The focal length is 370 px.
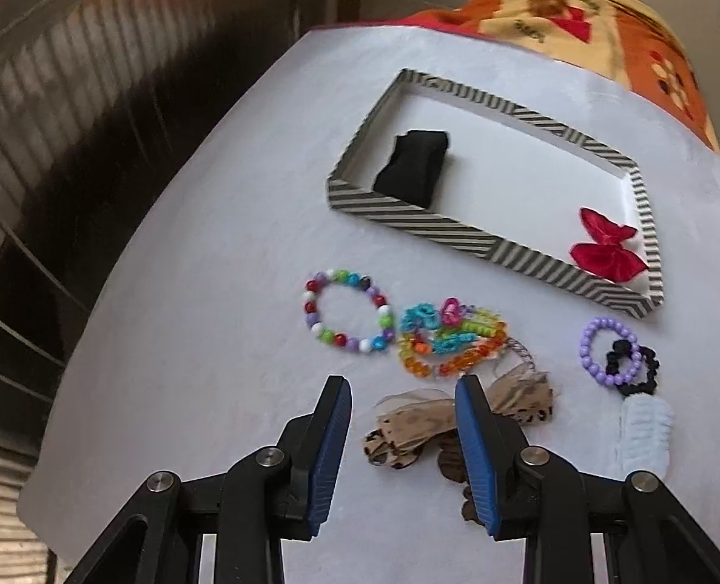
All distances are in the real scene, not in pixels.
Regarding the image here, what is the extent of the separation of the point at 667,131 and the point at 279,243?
23.29 inches

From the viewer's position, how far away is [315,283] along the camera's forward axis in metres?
0.285

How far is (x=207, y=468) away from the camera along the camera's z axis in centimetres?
21.9

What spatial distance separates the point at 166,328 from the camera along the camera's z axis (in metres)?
0.263

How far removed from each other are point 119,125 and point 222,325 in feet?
0.952

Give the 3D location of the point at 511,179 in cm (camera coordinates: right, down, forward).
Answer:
(16.2, -12.4, 36.7)

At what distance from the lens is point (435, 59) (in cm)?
42.9

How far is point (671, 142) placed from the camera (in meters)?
0.396

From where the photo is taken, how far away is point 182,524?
0.063 meters

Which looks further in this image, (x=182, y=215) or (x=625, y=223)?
(x=625, y=223)

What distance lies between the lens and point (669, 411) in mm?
213

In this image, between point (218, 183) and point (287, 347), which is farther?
point (218, 183)

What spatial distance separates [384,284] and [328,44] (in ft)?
1.299

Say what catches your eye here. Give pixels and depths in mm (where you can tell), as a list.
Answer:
- multicolour bead bracelet (346, 320)
- black scrunchie (637, 365): 254 mm
- pale blue scrunchie (642, 432): 213 mm
- red bow (607, 252): 307 mm
- black hair band (413, 169)
- striped tray (440, 231): 301 mm

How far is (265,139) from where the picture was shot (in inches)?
14.43

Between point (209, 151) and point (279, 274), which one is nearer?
point (279, 274)

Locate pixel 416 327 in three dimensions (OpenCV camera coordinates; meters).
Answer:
(0.040, 0.025, 0.264)
